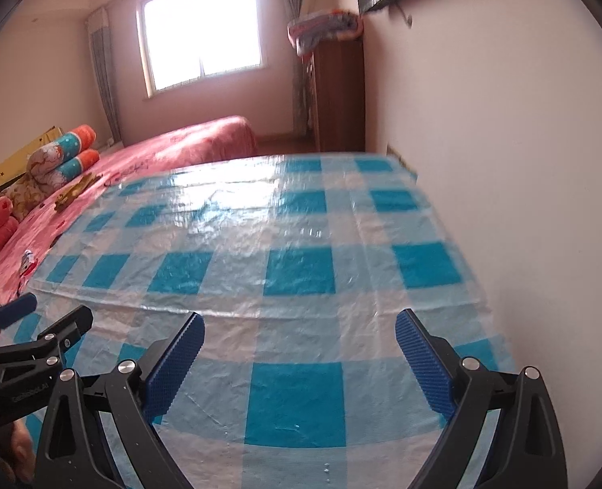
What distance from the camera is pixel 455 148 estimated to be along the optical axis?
53.7 cm

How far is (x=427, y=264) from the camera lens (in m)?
0.201

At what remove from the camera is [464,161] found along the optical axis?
509mm

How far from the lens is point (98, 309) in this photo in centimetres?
17.8

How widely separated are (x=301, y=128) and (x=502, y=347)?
264.1 cm

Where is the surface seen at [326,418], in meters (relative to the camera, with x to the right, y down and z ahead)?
(0.014, 0.099, 0.115)

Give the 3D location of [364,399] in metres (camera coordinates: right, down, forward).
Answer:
(0.037, 0.091, 0.122)

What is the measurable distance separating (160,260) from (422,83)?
2.847 ft

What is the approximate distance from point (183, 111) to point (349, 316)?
2960 millimetres

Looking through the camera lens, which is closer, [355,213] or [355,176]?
[355,213]

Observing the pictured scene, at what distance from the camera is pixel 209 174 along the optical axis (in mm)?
395

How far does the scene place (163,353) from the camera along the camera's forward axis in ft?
0.241

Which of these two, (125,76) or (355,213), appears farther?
(125,76)

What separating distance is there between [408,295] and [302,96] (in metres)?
2.544

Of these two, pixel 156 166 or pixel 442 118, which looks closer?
pixel 442 118

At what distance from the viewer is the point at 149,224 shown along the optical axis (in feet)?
0.945

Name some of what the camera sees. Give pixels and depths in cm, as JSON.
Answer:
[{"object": "wall", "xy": [501, 180], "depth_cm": 37.7}]

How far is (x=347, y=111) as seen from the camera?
1.407 metres
